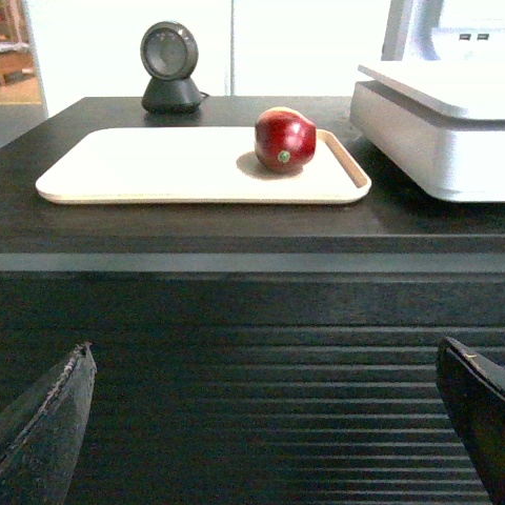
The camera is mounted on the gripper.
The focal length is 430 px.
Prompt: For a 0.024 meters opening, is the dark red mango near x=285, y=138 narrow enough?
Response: no

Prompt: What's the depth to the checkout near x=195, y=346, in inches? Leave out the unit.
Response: 14.3

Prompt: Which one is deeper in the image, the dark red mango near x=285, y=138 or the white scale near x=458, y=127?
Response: dark red mango

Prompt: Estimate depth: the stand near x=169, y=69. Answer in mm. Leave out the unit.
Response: 676

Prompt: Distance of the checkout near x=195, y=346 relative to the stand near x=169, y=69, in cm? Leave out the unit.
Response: 49.6

